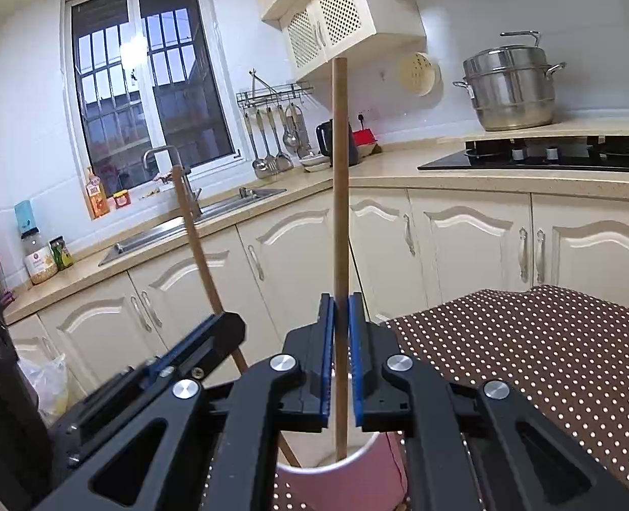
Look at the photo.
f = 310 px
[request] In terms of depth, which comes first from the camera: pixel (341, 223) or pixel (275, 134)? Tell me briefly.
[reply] Depth-wise, of pixel (341, 223) and pixel (275, 134), the nearer is pixel (341, 223).
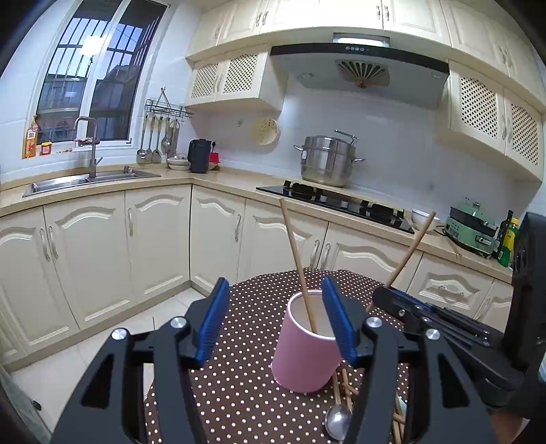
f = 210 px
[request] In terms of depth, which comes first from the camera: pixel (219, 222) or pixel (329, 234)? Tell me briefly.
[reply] Depth-wise, of pixel (219, 222) and pixel (329, 234), the nearer is pixel (329, 234).
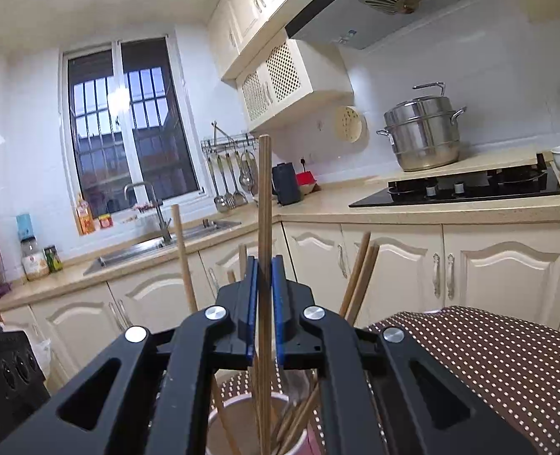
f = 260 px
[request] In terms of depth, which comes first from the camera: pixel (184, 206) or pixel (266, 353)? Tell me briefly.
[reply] Depth-wise, of pixel (184, 206) and pixel (266, 353), the nearer is pixel (266, 353).
